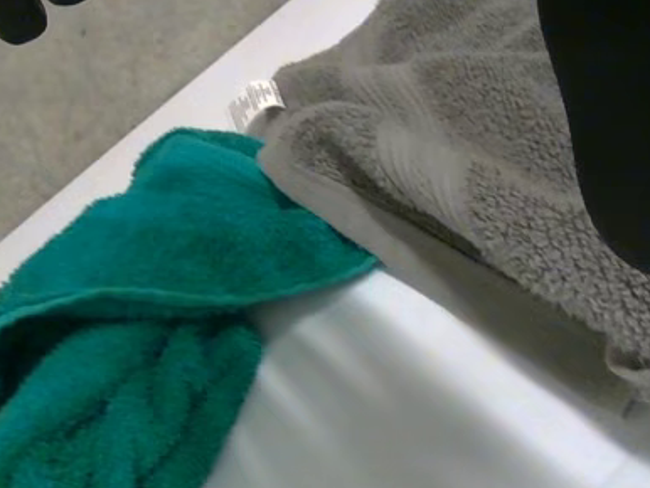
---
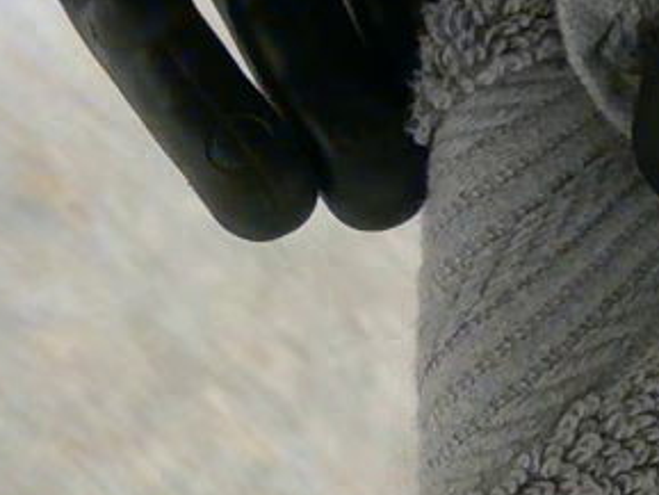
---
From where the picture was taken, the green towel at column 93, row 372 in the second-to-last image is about 9.9 inches away.
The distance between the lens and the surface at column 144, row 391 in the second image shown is 23.9 inches.
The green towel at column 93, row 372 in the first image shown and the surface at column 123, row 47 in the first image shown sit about 17.1 inches from each other.
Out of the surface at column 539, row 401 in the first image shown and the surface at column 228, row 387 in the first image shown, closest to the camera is the surface at column 539, row 401 in the first image shown.
